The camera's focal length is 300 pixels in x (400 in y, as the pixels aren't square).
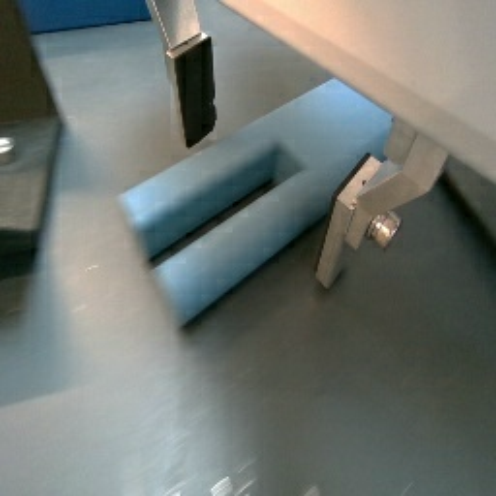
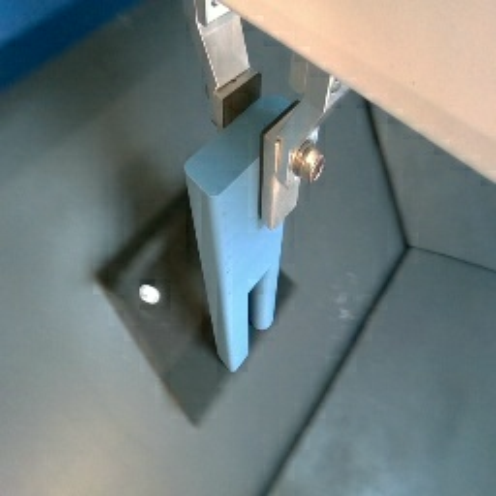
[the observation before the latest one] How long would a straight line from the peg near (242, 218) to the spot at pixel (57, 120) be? 13.0 centimetres
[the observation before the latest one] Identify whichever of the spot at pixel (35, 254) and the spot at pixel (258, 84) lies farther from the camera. the spot at pixel (258, 84)
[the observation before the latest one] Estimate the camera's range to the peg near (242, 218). 12.5 centimetres
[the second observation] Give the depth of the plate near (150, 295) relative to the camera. 22.0 centimetres
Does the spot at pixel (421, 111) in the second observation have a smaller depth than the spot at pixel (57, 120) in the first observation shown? yes
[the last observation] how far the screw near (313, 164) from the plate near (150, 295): 14.6 centimetres
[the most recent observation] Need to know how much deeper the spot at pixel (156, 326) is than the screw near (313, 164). 10.6 centimetres
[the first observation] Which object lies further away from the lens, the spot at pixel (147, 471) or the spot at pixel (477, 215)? the spot at pixel (477, 215)
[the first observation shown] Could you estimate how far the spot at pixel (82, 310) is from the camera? 12.5 centimetres
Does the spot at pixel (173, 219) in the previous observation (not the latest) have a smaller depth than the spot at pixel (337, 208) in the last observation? yes
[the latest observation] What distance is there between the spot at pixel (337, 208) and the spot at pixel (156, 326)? 22.5 centimetres
